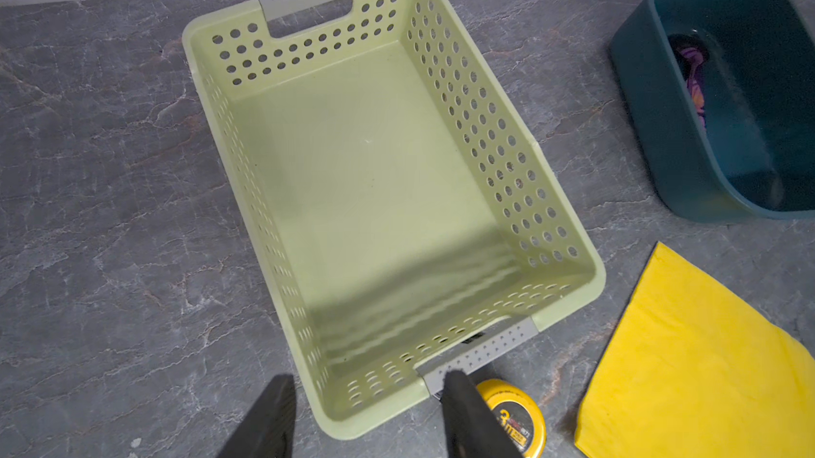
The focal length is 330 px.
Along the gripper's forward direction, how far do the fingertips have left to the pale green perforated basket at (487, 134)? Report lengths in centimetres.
21.5

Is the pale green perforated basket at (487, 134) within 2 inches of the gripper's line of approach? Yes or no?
no

